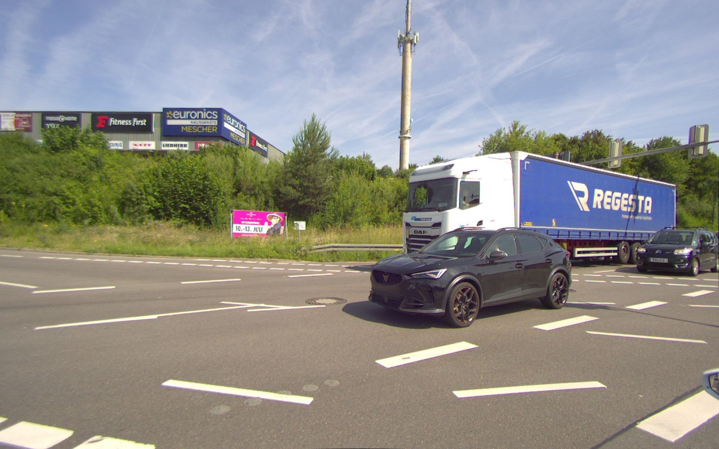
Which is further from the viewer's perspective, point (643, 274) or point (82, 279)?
point (643, 274)

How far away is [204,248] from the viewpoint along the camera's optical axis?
16160 millimetres

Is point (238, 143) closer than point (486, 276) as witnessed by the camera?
No

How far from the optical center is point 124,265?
12189 millimetres

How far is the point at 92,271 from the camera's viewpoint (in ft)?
35.5

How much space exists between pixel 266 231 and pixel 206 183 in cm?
558

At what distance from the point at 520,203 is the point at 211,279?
33.4 feet

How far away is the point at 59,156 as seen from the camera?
2317cm

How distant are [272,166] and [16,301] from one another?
69.5 feet

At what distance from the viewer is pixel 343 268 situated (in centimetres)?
1294

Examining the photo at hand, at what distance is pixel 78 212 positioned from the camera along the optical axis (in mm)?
20654

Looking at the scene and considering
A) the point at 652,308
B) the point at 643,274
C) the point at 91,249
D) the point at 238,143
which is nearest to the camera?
the point at 652,308

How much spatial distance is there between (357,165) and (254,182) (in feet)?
43.7

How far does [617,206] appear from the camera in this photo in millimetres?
16479

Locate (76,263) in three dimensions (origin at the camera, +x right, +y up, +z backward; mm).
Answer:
(-9444, -1162, -12208)

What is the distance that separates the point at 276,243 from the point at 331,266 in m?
4.24

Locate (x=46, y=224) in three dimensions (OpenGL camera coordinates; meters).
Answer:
(-16.49, 0.14, -19.29)

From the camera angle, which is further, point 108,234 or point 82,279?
point 108,234

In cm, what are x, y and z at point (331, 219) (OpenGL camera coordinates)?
(-235, 57, -2851)

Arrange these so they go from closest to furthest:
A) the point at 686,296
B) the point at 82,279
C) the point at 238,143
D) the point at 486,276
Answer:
the point at 486,276
the point at 686,296
the point at 82,279
the point at 238,143

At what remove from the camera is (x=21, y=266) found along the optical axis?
10.9m

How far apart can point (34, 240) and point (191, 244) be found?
751 cm

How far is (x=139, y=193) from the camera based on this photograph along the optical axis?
70.0ft
